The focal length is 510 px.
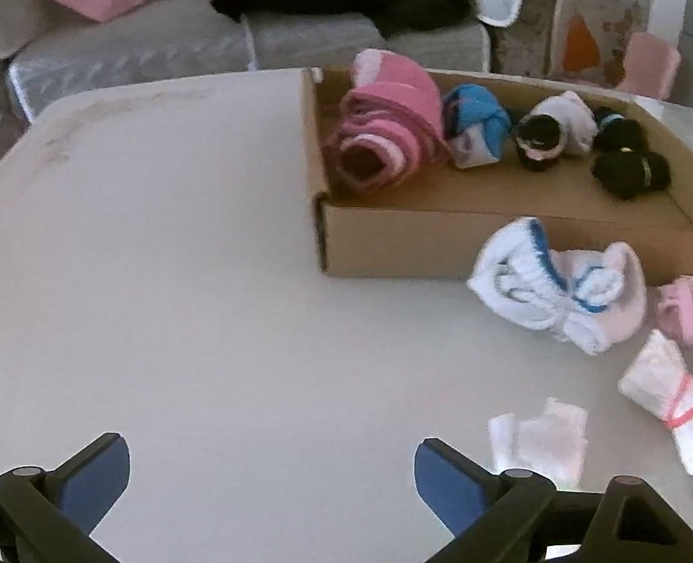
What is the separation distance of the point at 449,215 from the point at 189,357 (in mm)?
146

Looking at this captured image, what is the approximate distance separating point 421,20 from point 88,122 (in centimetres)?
90.2

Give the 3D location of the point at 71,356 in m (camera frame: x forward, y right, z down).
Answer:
(0.229, -0.138, 0.036)

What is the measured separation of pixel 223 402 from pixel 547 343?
0.543ft

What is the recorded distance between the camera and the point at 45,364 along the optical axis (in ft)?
0.74

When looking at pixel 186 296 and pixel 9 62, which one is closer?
pixel 186 296

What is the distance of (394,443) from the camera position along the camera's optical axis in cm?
20.4

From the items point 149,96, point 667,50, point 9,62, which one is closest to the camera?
point 149,96

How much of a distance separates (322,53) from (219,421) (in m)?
1.07

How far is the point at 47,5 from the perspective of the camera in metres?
1.10

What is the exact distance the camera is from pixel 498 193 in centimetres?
35.2

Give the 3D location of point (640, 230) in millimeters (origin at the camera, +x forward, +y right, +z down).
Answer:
(264, 175, -34)

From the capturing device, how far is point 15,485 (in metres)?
0.08

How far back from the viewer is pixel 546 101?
0.39 m

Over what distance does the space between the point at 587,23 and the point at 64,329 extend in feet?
5.47

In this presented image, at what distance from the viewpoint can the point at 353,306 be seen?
26.5 centimetres

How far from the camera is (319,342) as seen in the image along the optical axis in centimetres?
24.6

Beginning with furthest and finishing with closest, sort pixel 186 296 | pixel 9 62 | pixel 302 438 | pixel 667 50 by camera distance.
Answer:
1. pixel 667 50
2. pixel 9 62
3. pixel 186 296
4. pixel 302 438

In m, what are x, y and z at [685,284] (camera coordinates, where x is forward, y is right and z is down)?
(0.253, 0.202, -0.004)

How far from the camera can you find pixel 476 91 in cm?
38.2

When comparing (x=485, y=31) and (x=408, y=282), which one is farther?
(x=485, y=31)

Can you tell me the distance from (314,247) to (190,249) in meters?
0.07
